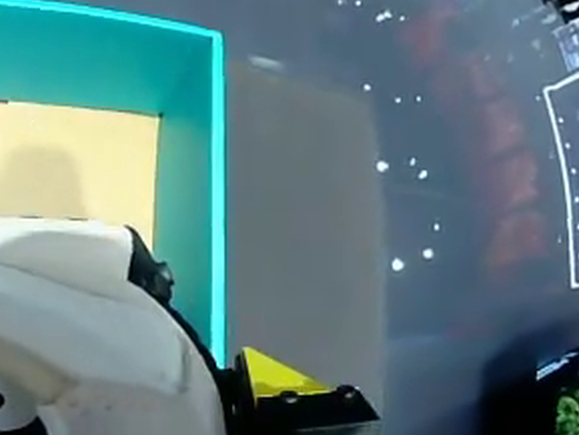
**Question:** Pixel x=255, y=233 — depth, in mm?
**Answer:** about 424 mm

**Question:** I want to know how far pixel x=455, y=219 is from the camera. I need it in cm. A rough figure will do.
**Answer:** about 62 cm

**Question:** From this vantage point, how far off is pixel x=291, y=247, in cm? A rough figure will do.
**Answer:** about 44 cm

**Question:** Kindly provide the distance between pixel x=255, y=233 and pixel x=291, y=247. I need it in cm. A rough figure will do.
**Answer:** about 4 cm

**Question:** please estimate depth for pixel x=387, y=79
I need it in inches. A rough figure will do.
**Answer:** about 23 in

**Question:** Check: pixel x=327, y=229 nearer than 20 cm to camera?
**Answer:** no

